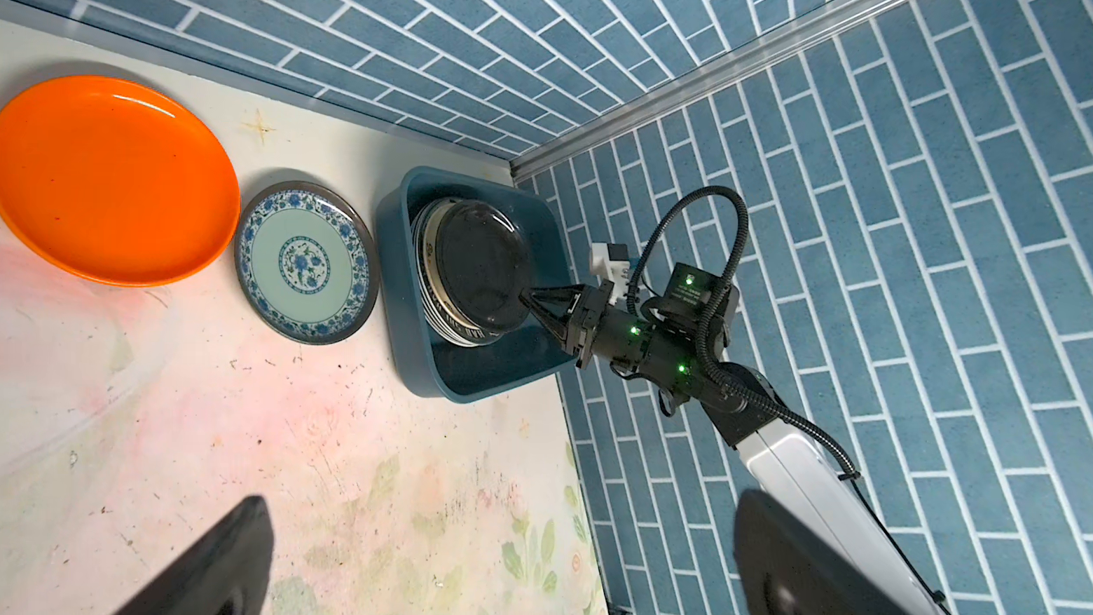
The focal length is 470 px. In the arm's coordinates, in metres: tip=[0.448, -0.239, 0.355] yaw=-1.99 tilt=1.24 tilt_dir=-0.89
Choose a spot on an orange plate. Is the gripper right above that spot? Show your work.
Orange plate: pixel (110, 174)
Spot straight below the gripper: (22, 537)
Gap right in the image ≈ -0.036 m (measured in the arm's xy plane; from this camera angle, the point appears right of the landing spot)
Gap up in the image ≈ 0.215 m
Image right, in the arm's axes = (cos(yaw), sin(yaw)) = (cos(-1.99), sin(-1.99)) = (-0.407, -0.913)
Image up, in the arm's axes = (-sin(yaw), cos(yaw)) = (0.913, -0.407)
Move = gap right × image right + gap up × image up = -0.036 × (-0.407, -0.913) + 0.215 × (0.913, -0.407) = (0.211, -0.055) m
New position = tip + move = (0.448, -0.239) + (0.211, -0.055) = (0.659, -0.294) m
Length of the move = √(0.211² + (-0.055)²) = 0.218 m
Lined up (within 0.02 m)? 0.218 ≥ 0.02, so no
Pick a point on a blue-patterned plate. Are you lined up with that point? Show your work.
Blue-patterned plate: pixel (306, 261)
Spot straight below the gripper: (22, 537)
Gap right in the image ≈ 0.127 m
Gap up in the image ≈ 0.215 m
Image right, in the arm's axes = (cos(yaw), sin(yaw)) = (cos(-1.99), sin(-1.99)) = (-0.407, -0.913)
Image up, in the arm's axes = (-sin(yaw), cos(yaw)) = (0.913, -0.407)
Move = gap right × image right + gap up × image up = 0.127 × (-0.407, -0.913) + 0.215 × (0.913, -0.407) = (0.145, -0.203) m
New position = tip + move = (0.448, -0.239) + (0.145, -0.203) = (0.593, -0.442) m
Length of the move = √(0.145² + (-0.203)²) = 0.249 m
Lined up (within 0.02 m)? 0.249 ≥ 0.02, so no
